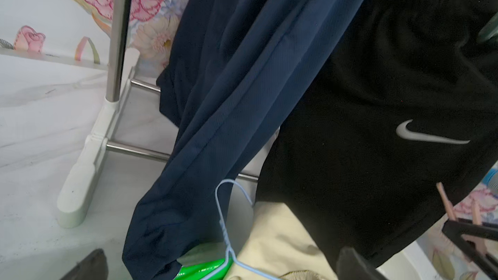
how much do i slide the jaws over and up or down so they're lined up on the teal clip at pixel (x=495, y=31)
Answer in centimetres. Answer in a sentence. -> The gripper is lined up with the teal clip at pixel (x=495, y=31) once it moves 25.3 centimeters to the right and 6.6 centimeters up.
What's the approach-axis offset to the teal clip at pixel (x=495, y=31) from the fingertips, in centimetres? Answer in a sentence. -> To be level with the teal clip at pixel (x=495, y=31), the gripper must still advance 17.0 centimeters.
